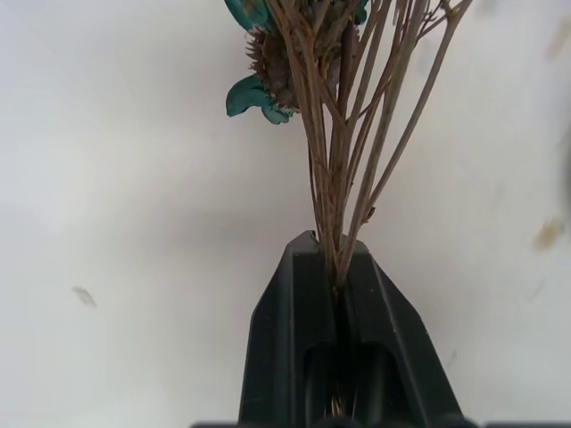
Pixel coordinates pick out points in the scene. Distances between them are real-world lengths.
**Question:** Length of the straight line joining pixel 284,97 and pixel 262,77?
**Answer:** 0.8 cm.

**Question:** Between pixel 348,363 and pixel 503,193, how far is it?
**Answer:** 10.9 cm.

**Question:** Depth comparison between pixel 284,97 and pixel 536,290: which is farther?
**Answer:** Pixel 536,290.

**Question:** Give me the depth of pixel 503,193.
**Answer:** 13.7 cm.

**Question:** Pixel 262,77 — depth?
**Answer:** 9.4 cm.

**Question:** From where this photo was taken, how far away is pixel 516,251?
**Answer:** 13.6 cm.

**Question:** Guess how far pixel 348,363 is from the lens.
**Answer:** 6.5 cm.

